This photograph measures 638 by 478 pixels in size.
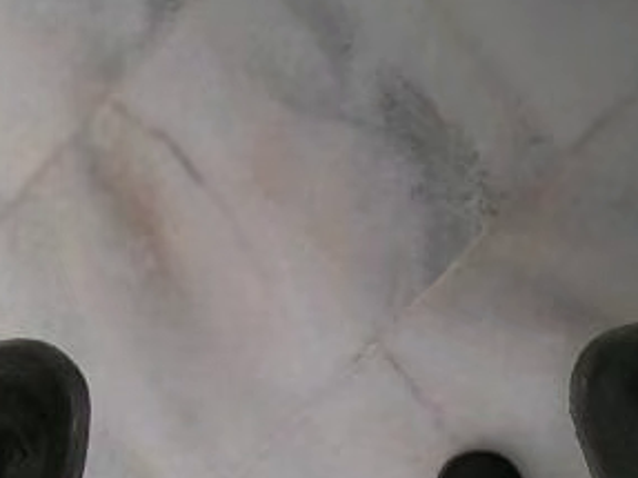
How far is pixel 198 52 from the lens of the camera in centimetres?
70.5

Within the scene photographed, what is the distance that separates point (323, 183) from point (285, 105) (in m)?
0.066

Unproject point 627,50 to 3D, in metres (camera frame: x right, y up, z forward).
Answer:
(0.222, 0.134, 0.676)

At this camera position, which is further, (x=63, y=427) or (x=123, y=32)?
(x=123, y=32)

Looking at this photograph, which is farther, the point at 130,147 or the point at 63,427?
the point at 130,147

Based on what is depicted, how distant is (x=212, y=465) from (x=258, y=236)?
172mm

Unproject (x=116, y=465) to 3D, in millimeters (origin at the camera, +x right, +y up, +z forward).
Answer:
(-151, -169, 656)

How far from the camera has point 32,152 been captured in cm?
69.8

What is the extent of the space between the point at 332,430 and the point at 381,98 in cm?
24.7

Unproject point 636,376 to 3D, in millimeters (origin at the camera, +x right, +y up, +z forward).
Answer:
(33, -14, 94)

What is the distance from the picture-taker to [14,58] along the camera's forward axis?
710 mm

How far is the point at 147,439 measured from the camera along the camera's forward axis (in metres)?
0.656

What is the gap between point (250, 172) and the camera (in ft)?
2.232

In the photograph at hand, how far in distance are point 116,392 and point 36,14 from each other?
0.301 meters

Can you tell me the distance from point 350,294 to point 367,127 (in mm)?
125

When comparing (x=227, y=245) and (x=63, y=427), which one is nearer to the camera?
(x=63, y=427)

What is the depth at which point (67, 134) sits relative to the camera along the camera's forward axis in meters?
0.696

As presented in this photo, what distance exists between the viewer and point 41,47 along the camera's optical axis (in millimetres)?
709

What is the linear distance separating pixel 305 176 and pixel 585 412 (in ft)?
1.913

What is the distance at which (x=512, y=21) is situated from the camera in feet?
2.250

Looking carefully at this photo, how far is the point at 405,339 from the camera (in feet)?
2.139
